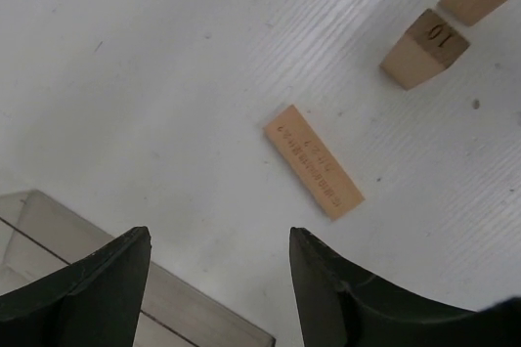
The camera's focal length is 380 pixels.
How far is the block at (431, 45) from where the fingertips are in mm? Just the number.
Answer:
122
